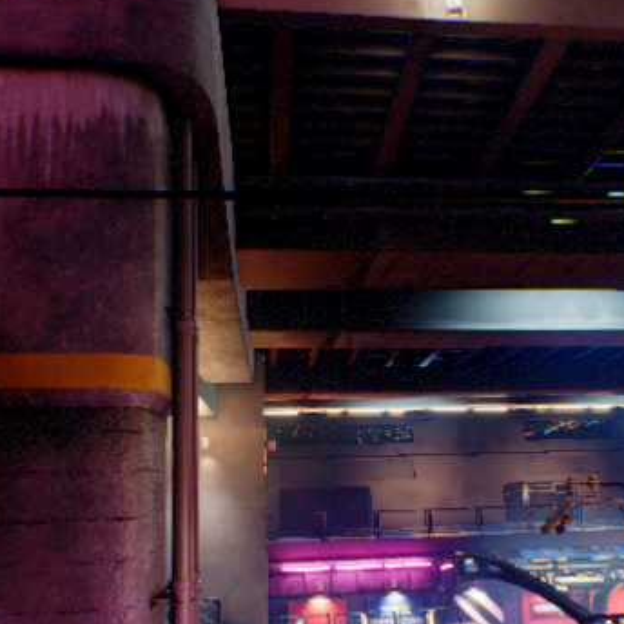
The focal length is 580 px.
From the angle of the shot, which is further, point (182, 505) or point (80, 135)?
point (80, 135)

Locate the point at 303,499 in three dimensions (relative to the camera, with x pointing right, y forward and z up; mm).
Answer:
(-668, 47076, -16041)

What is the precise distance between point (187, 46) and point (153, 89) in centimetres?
55

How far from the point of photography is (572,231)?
35.7 feet

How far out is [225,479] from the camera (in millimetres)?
21574

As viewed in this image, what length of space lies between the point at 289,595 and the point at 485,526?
81.0 feet

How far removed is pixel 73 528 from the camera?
5002 millimetres

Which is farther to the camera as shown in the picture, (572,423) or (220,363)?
(572,423)

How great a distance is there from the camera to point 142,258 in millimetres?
5814

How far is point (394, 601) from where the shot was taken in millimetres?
24380

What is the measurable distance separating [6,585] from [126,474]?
1371 millimetres

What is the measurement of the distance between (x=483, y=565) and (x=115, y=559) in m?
17.0

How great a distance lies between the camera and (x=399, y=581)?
24.7 meters

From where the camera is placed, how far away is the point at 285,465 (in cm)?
4619

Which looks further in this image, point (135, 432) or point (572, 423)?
point (572, 423)

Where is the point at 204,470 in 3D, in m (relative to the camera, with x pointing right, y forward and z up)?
(-4.12, 21.61, -6.18)

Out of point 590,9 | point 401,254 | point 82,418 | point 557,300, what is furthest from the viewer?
point 557,300

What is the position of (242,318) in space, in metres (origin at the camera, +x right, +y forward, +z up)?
(-1.42, 12.11, -0.23)

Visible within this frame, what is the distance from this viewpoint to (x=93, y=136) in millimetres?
6040

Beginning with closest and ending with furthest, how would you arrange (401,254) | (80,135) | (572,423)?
(80,135), (401,254), (572,423)

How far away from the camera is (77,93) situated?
616 cm

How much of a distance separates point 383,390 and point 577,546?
11930mm

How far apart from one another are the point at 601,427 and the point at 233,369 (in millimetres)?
44313
